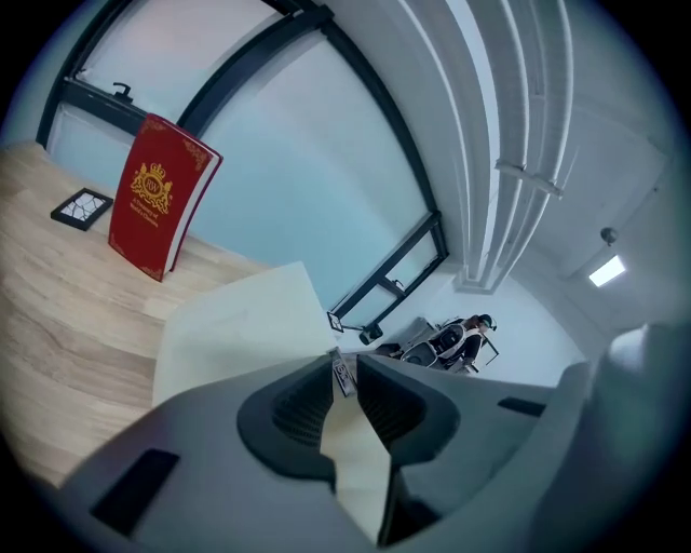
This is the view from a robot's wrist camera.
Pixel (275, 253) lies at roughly 100.5 centimetres from the camera.
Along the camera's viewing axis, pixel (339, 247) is 123.6 centimetres out.
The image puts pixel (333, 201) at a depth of 96.5 centimetres.
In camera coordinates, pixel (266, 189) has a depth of 74.0 centimetres.
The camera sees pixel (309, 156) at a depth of 73.0 centimetres.
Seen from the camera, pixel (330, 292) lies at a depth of 153.3 centimetres.
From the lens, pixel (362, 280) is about 164.5 centimetres away.
